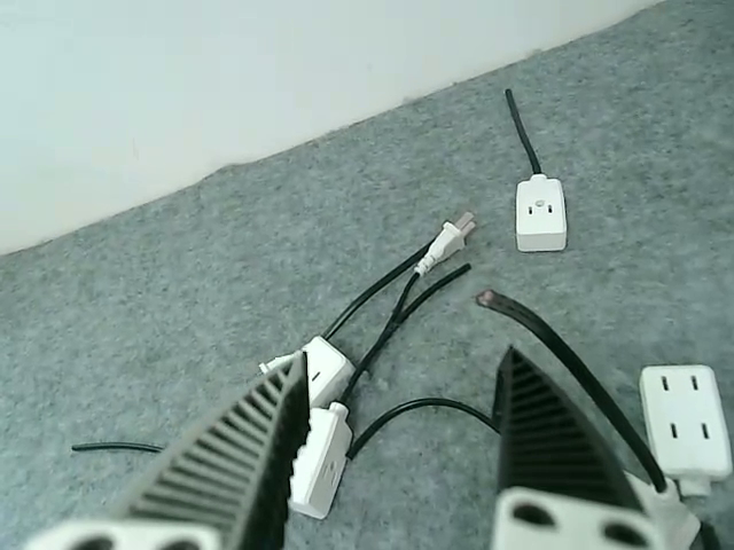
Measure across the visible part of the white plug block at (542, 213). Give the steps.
Physical size ≈ 3.0 cm
Endpoints: (516, 213), (565, 213)
Apparent size = 565 − 516 = 49 px
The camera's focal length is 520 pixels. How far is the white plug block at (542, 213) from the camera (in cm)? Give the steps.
Depth = focal length × physical size / apparent size = 520 × 3.0 / 49 = 31.8 cm
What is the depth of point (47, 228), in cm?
50.3
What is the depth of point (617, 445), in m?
0.254
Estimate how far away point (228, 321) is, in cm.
37.6
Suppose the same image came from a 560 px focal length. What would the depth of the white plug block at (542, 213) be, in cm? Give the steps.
Depth = focal length × physical size / apparent size = 560 × 3.0 / 49 = 34.3 cm
